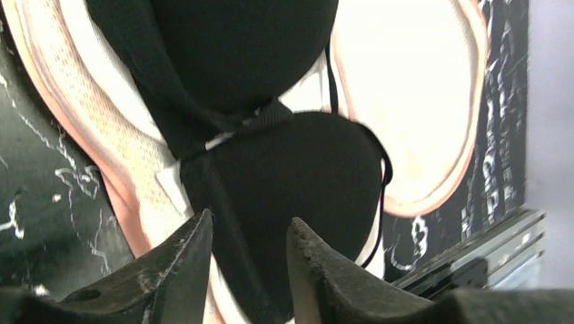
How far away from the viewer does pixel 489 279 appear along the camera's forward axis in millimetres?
492

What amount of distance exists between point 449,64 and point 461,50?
18 mm

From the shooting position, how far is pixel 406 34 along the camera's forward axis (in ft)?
1.13

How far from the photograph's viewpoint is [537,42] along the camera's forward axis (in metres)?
0.55

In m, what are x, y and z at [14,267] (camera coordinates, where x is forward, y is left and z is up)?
(0.159, 0.119, -0.046)

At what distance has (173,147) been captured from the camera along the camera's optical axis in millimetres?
185

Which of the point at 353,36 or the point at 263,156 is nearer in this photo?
the point at 263,156

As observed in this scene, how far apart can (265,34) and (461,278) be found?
14.59 inches

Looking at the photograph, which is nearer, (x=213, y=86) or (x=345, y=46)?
(x=213, y=86)

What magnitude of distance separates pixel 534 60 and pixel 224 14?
1.695 feet

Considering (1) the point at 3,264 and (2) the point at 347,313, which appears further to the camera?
(1) the point at 3,264

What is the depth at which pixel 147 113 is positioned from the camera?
0.17 m

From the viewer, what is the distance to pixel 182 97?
168mm

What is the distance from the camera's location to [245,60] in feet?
0.63

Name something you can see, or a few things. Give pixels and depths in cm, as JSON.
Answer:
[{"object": "black bra", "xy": [237, 28], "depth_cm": 18.6}]

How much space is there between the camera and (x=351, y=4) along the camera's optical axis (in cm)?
29.9

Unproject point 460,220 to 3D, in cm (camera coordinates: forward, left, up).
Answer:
(43.6, -18.5, -6.3)

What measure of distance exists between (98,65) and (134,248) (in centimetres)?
9.1
